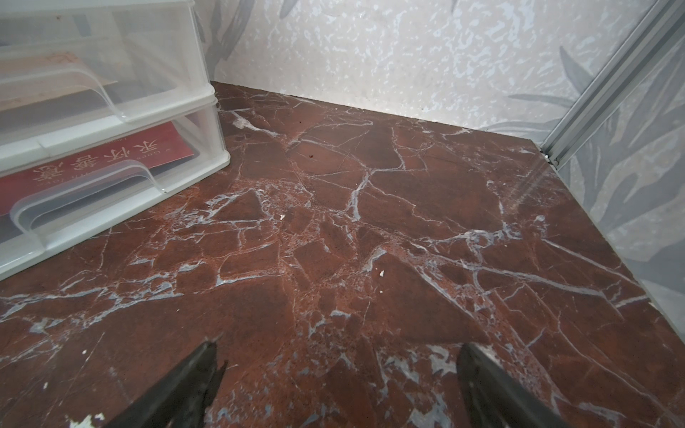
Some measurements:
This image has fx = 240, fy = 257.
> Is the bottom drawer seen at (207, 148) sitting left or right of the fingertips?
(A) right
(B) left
B
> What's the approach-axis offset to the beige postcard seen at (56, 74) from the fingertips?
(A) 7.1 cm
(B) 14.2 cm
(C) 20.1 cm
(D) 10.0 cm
D
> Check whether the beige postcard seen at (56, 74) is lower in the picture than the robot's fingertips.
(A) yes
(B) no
B
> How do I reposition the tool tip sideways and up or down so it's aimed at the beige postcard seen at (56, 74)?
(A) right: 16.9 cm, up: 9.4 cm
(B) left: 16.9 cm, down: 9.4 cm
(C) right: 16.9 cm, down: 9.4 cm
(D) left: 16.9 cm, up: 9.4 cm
D
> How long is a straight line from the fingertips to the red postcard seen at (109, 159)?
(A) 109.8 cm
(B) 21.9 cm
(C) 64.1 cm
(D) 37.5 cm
B
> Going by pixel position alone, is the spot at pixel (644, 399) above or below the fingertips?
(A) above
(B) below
B
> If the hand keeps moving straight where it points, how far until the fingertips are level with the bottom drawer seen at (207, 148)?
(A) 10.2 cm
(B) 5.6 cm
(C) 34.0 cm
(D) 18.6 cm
D
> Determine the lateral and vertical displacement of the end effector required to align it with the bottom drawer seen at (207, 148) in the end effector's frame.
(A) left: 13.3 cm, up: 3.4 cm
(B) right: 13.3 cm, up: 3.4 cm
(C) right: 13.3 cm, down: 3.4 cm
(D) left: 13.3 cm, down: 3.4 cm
A
